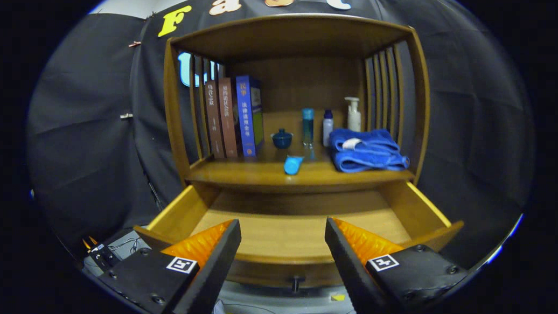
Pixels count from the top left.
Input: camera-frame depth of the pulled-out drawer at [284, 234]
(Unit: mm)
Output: It's roughly 345 millimeters from the lens.
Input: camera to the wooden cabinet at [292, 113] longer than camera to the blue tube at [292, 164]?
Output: Yes.
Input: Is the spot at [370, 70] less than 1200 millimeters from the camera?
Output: Yes.
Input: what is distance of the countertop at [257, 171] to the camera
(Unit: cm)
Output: Maybe 41.4 centimeters.
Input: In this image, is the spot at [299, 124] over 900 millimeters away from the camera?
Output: No.
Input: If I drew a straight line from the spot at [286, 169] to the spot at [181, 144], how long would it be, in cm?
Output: My estimate is 25.1 centimeters.
